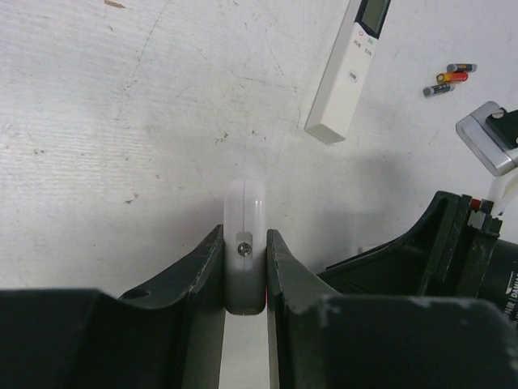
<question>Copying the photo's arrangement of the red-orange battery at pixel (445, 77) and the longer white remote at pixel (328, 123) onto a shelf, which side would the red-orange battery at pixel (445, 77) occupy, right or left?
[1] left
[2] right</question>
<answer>2</answer>
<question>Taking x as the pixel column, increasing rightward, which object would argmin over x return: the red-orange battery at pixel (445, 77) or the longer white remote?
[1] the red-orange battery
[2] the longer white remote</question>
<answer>2</answer>
